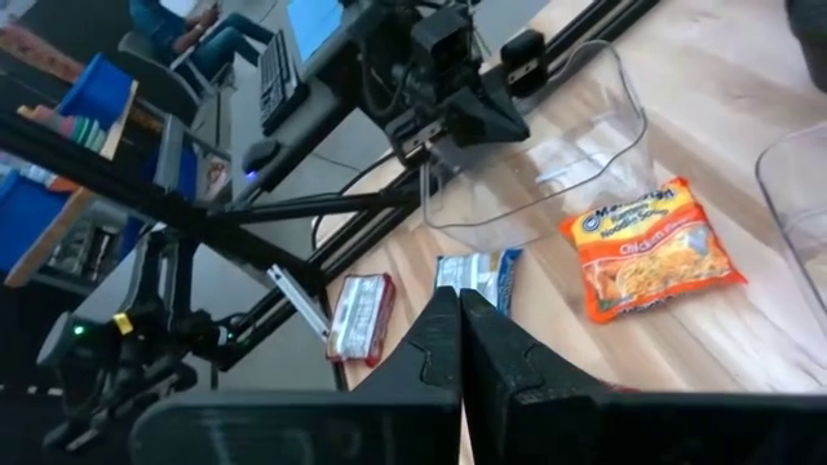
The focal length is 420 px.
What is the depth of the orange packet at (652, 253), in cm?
40.8
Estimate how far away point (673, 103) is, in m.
0.487
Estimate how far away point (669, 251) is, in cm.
38.4
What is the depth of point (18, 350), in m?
2.047
